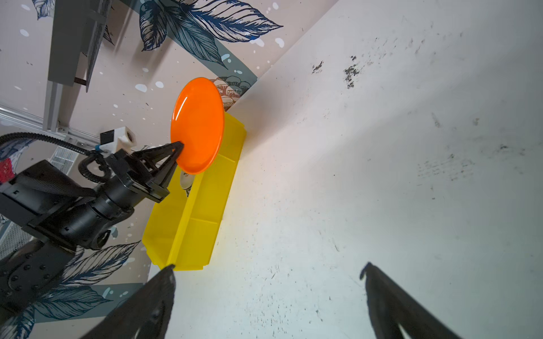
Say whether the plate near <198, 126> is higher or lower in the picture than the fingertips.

higher

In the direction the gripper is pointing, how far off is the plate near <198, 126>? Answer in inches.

10.7

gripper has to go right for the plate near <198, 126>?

nope

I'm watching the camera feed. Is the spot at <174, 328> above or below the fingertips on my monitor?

below

